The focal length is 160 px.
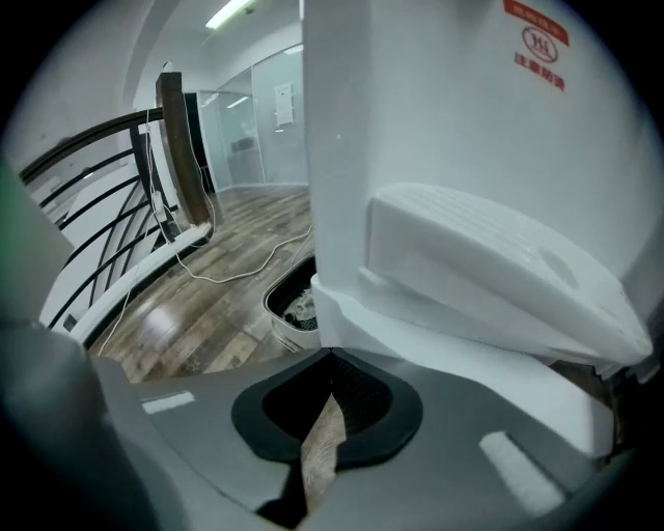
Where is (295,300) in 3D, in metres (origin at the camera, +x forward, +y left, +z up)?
(0.400, 0.100, -0.090)

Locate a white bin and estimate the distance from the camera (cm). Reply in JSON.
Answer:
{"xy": [292, 307], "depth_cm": 38.0}

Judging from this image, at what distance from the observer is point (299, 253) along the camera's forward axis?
31.50 inches

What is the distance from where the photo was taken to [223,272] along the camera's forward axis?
0.694m

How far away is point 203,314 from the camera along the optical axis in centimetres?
50.4

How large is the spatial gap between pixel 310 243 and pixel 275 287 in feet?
1.801

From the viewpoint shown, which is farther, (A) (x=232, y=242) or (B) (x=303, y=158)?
(B) (x=303, y=158)

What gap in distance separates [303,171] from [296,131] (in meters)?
0.618

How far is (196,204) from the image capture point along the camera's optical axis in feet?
2.817

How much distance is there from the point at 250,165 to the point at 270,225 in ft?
7.900

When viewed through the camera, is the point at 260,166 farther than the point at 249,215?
Yes

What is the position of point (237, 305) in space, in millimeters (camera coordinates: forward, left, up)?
(549, 377, -154)

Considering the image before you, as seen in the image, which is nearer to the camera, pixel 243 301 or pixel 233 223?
pixel 243 301

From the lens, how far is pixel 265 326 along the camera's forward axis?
1.597 feet

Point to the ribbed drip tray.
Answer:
(488,269)

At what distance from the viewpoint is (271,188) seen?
2275 mm

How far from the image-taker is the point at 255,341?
1.454 ft

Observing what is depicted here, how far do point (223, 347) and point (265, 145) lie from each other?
297.2 cm

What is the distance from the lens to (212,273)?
0.688 metres
